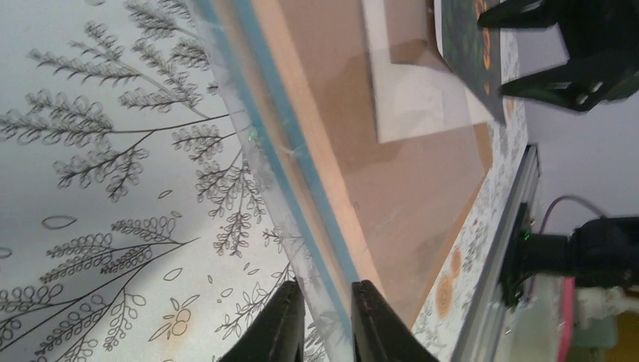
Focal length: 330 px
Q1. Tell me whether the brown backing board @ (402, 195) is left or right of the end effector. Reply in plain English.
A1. To center on the brown backing board @ (402, 195), the arm must translate right.

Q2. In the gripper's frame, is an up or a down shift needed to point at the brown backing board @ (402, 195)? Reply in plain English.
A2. In the tool frame, pointing straight at the brown backing board @ (402, 195) requires the gripper to move down.

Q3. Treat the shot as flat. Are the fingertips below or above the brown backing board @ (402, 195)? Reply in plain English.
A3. The fingertips appear below the brown backing board @ (402, 195) in the shot.

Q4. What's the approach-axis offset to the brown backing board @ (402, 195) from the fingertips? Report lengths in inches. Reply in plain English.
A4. The approach-axis offset between the TCP and the brown backing board @ (402, 195) is 5.1 inches.

